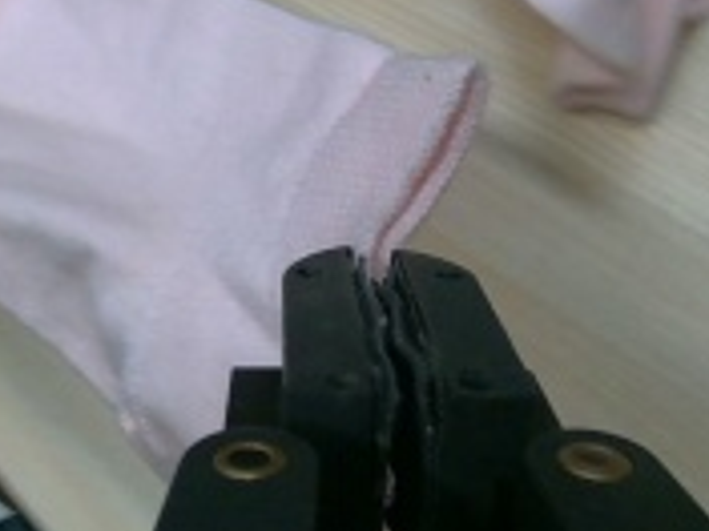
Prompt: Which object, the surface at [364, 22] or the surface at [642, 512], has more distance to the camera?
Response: The surface at [364, 22], I'd say.

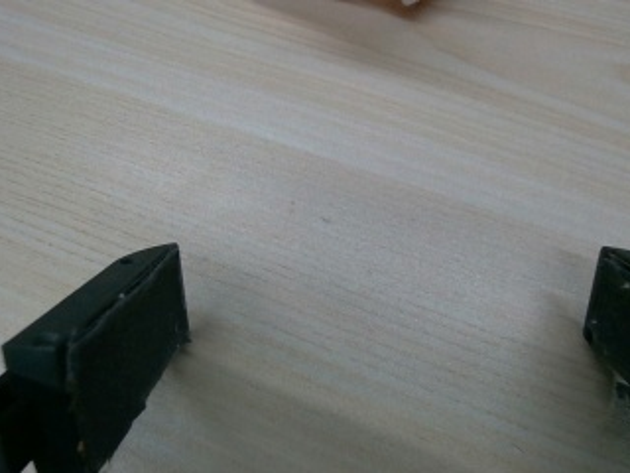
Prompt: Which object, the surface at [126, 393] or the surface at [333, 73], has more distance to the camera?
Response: The surface at [333, 73], I'd say.

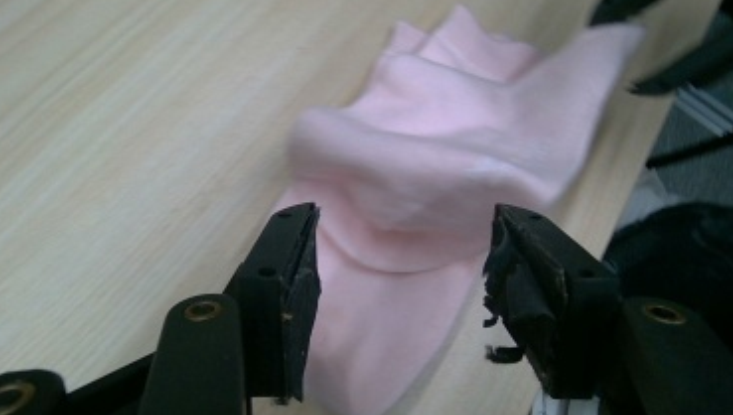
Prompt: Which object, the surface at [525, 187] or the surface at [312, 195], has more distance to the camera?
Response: The surface at [312, 195], I'd say.

